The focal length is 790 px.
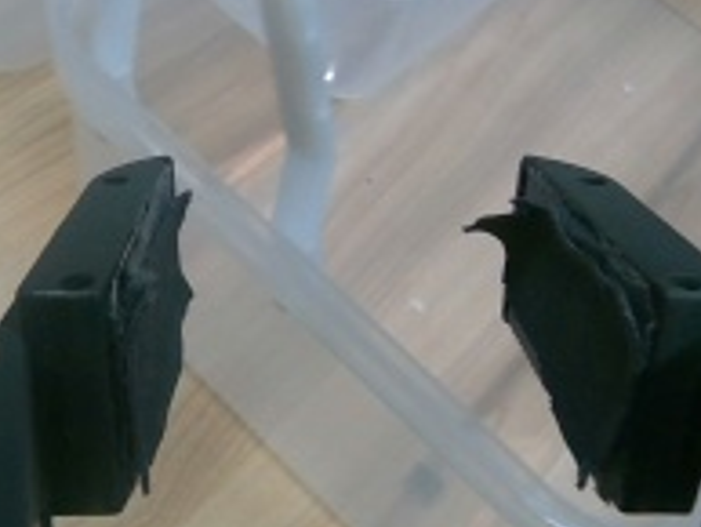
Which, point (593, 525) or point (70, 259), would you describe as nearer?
point (70, 259)

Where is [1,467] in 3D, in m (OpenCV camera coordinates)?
(-0.027, 0.016, 0.060)

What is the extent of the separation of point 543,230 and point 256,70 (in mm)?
229

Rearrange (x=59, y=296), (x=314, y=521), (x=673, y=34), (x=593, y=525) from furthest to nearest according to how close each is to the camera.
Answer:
1. (x=673, y=34)
2. (x=314, y=521)
3. (x=593, y=525)
4. (x=59, y=296)

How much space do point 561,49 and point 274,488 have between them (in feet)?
0.783

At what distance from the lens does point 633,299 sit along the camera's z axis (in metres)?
0.085

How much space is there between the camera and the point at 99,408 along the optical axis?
80mm

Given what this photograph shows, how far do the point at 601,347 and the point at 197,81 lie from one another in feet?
0.797

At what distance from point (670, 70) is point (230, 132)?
8.48 inches

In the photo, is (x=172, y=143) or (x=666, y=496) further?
(x=172, y=143)

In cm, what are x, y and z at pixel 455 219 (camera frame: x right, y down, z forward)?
(3.9, -1.7, 30.4)

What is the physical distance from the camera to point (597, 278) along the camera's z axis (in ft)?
0.297

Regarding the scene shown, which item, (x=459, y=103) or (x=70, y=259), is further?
(x=459, y=103)

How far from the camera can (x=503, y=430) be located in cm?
27.0

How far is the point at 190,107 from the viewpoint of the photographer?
29.5cm

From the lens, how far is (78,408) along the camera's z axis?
8.0 centimetres

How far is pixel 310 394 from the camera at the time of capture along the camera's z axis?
0.239 metres

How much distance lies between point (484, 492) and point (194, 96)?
0.198m

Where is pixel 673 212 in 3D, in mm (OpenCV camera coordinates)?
(133, -21, 336)

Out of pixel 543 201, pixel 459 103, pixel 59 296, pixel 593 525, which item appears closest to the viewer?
pixel 59 296

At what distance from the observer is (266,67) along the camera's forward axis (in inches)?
12.35

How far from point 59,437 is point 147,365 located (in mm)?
12

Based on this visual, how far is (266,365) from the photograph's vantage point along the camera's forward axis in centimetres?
24.0
